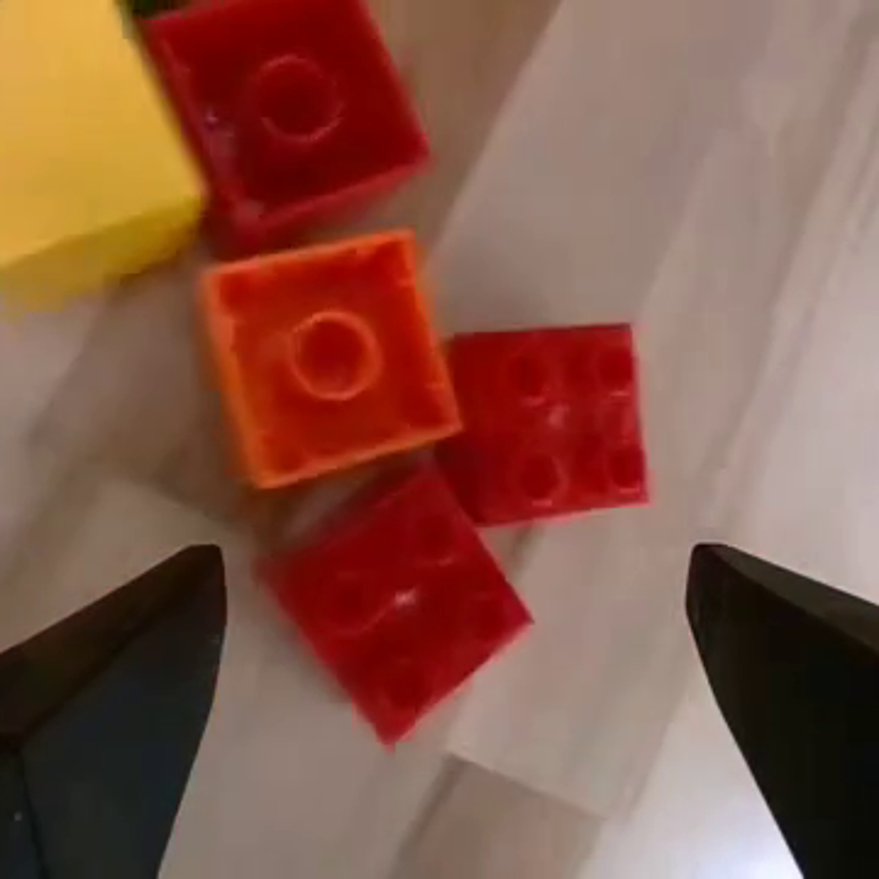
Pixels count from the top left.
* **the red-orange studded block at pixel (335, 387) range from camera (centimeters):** 11.7
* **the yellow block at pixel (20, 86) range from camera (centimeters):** 9.5
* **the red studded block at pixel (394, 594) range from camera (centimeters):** 12.2
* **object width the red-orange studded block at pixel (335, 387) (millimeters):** 33
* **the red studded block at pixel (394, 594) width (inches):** 1.2
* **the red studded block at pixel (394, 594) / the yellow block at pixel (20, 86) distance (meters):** 0.085
